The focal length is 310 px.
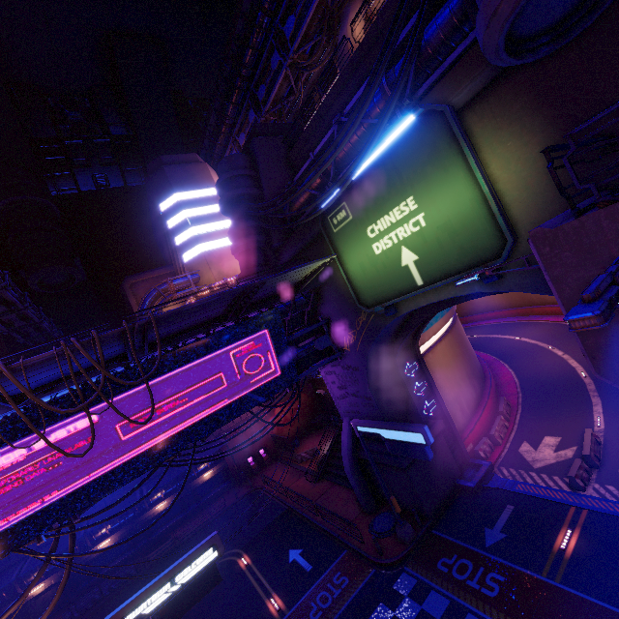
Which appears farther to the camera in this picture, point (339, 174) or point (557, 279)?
point (339, 174)

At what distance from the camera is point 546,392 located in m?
25.4

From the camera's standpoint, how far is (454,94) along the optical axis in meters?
9.62

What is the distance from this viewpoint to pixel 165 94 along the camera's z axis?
5984 cm

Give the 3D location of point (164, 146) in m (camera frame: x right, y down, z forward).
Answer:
(-29.05, -32.75, 62.19)

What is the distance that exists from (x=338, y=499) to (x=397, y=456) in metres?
8.69

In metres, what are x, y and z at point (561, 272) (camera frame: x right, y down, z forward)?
(4.26, -0.63, 5.23)

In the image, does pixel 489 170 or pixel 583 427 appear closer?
pixel 489 170

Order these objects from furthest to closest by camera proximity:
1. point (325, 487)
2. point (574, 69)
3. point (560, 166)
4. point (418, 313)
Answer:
1. point (325, 487)
2. point (418, 313)
3. point (574, 69)
4. point (560, 166)

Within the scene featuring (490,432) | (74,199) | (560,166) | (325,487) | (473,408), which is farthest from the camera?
(74,199)

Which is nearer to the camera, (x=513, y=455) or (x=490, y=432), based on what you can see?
(x=513, y=455)

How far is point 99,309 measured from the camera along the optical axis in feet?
185

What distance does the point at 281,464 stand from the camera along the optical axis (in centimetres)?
3478

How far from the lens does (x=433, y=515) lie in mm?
18250

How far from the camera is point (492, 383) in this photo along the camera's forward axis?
2878cm

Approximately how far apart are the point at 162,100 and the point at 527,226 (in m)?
72.0

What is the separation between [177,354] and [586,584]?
61.0 feet

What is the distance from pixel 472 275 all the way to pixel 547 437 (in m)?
18.5

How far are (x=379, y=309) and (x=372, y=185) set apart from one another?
5.49 m

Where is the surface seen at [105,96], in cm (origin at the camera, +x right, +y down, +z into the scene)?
(-3937, -4124, 5984)

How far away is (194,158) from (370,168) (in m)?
40.4

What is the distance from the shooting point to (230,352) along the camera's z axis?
48.8 feet

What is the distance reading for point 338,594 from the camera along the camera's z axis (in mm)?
16297
